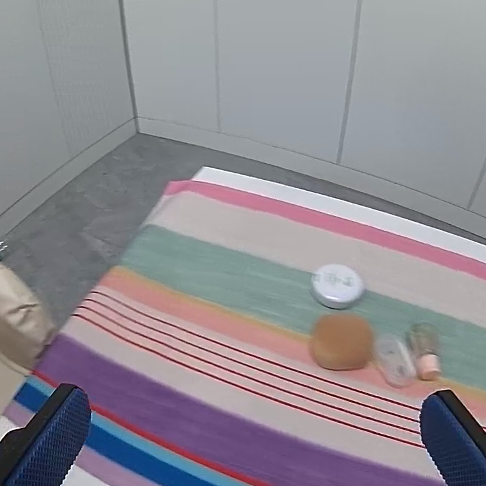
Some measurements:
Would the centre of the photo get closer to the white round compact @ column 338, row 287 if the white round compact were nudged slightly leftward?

yes

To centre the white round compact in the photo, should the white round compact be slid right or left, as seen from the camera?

left

